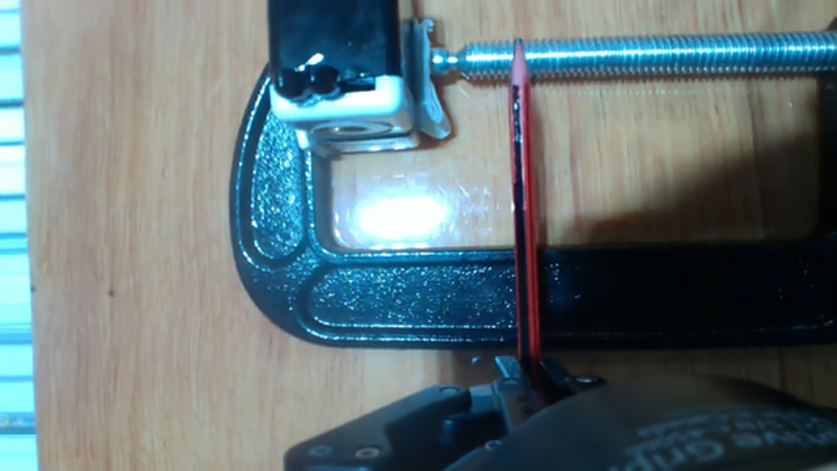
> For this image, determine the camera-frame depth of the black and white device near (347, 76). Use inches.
7.5 inches
